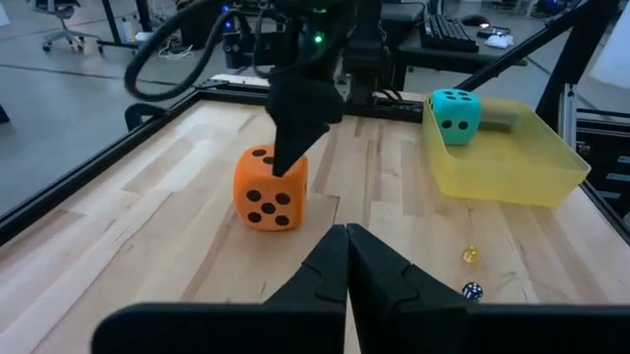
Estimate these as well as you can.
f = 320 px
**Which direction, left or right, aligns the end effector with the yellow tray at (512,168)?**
Right.

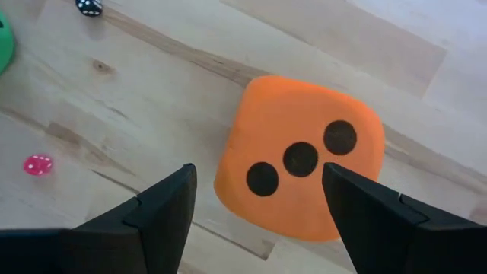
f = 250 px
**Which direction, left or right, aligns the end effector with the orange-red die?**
Right.

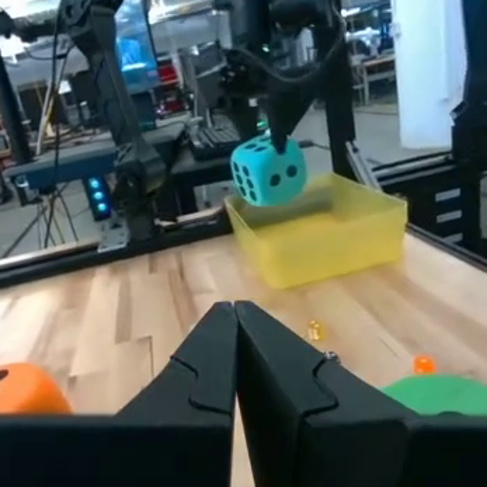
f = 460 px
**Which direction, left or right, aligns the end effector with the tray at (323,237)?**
Right.

